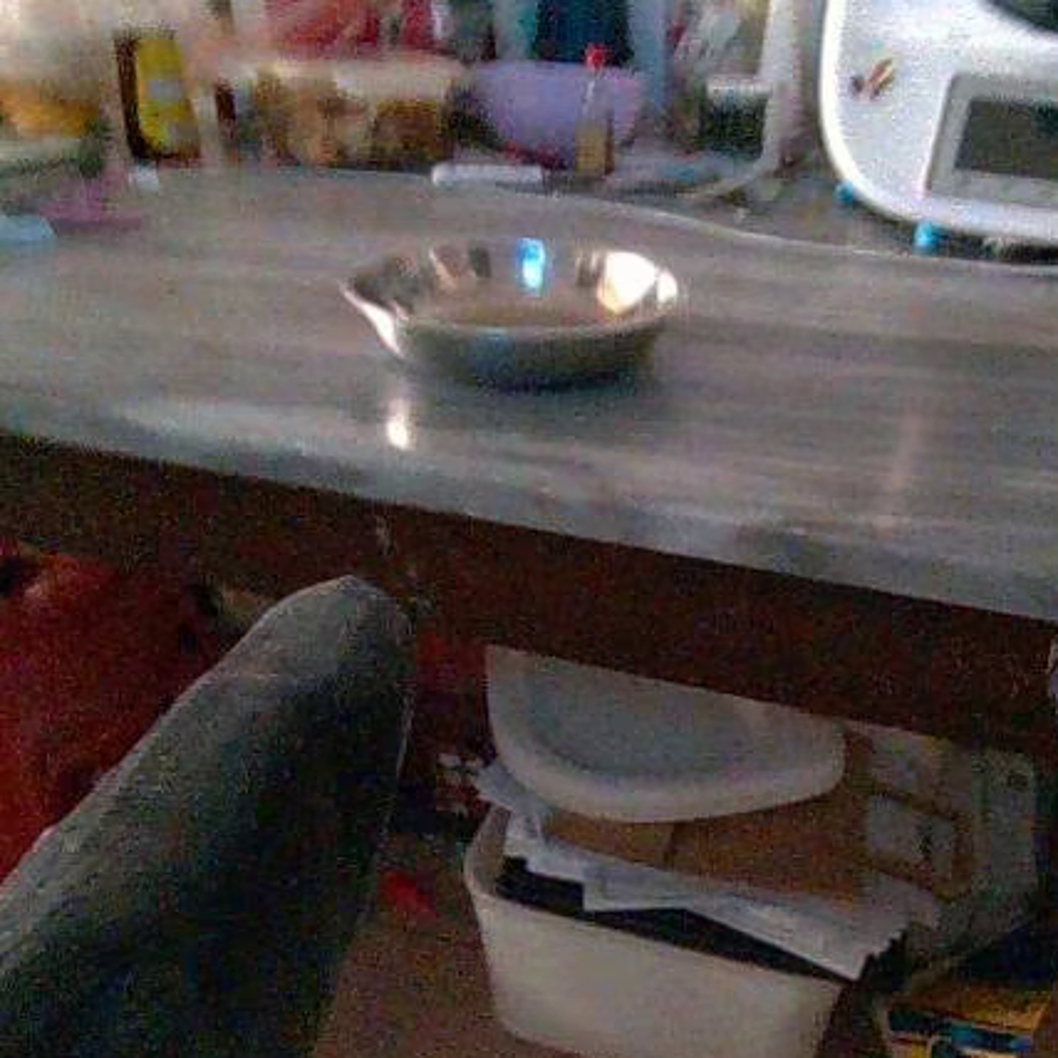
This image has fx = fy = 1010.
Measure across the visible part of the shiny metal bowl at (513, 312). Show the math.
Physical span: about 11.3 cm
Endpoints: (365, 312), (667, 312)
Span in pixels = 667 - 365 = 302 px
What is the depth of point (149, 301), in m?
0.447
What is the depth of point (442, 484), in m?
0.328
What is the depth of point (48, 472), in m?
0.372
